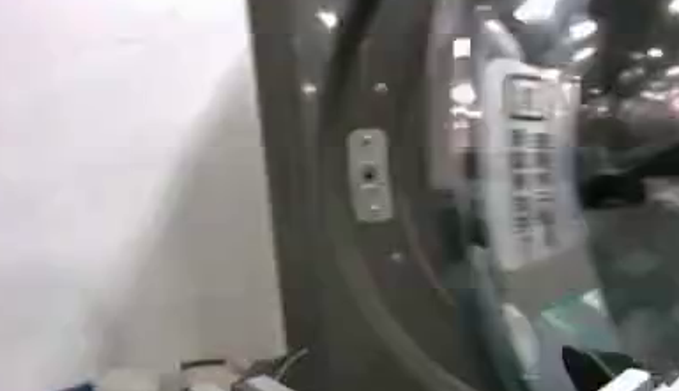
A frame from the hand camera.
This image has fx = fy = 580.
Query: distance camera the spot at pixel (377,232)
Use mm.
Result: 546 millimetres
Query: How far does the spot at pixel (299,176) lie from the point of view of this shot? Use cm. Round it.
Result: 54 centimetres
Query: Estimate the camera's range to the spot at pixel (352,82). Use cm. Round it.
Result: 54 centimetres
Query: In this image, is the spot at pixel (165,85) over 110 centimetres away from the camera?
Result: yes
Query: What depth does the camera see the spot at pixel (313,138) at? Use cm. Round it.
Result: 54 centimetres
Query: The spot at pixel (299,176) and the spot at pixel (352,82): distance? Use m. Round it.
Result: 0.10 metres
